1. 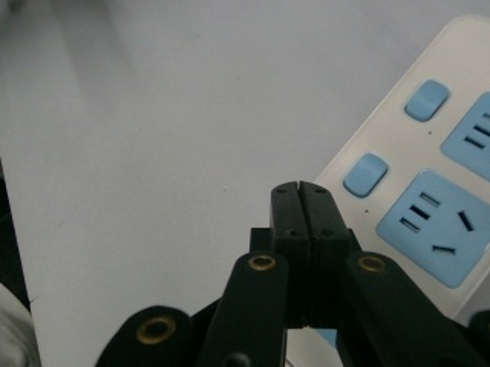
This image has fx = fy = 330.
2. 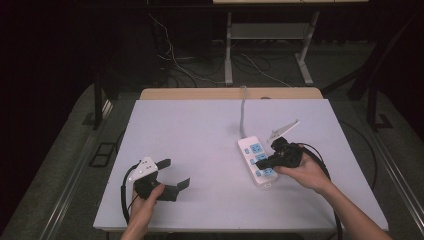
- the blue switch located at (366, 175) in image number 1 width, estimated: 0.012 meters
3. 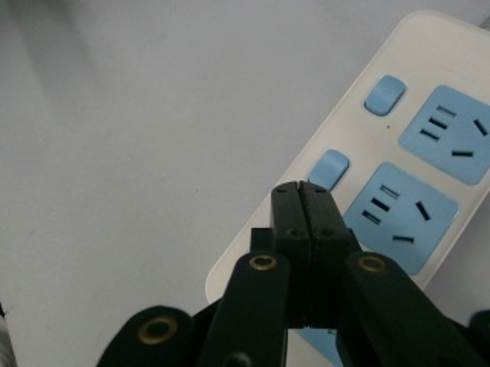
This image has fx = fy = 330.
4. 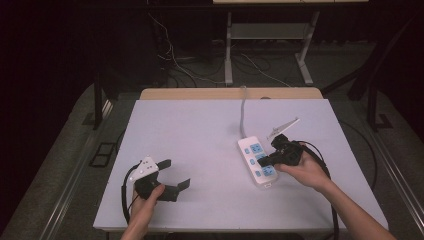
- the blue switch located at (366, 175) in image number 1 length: 0.018 meters
